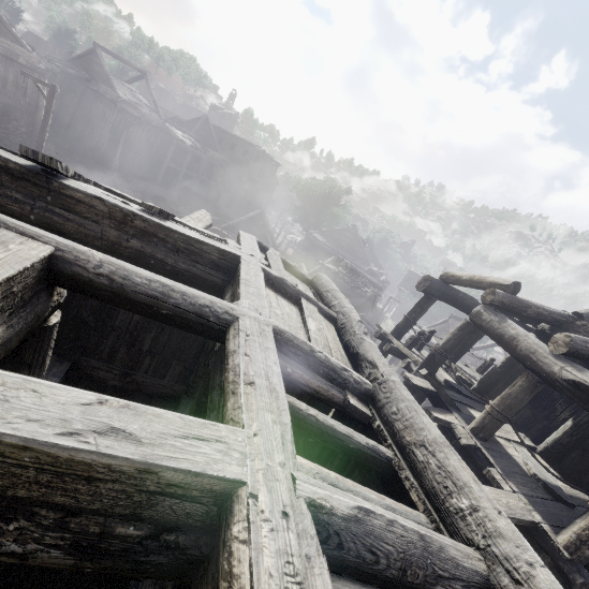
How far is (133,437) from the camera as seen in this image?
1.69m

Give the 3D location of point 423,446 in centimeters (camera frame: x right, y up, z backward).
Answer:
(133, -158, -346)

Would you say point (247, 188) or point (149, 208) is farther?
point (247, 188)

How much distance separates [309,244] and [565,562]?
4353cm

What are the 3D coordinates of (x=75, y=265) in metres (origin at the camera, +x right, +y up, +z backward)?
(-1.97, 0.26, -3.13)

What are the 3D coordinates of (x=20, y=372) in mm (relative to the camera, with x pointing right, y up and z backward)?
(-2784, -803, -3477)

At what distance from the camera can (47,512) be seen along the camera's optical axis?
1.59 meters

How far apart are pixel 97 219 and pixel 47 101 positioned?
56.0 ft

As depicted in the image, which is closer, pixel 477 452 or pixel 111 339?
pixel 111 339

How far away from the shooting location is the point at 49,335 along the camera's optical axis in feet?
11.6

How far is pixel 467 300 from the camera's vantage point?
1065 centimetres

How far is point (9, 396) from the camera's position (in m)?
1.58

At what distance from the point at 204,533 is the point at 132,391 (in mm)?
5401

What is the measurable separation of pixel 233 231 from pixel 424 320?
89.4 ft

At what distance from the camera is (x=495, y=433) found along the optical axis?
735 centimetres

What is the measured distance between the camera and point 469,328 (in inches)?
331

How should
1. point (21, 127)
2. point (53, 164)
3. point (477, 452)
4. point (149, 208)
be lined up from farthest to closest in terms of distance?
point (21, 127), point (477, 452), point (149, 208), point (53, 164)

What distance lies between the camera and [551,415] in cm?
781

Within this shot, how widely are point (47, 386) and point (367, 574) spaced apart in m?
2.12

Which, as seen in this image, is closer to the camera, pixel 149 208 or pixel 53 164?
pixel 53 164

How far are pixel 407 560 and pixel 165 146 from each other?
40926 millimetres

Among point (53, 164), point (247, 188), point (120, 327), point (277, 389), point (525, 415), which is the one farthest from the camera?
point (247, 188)

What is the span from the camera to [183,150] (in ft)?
127
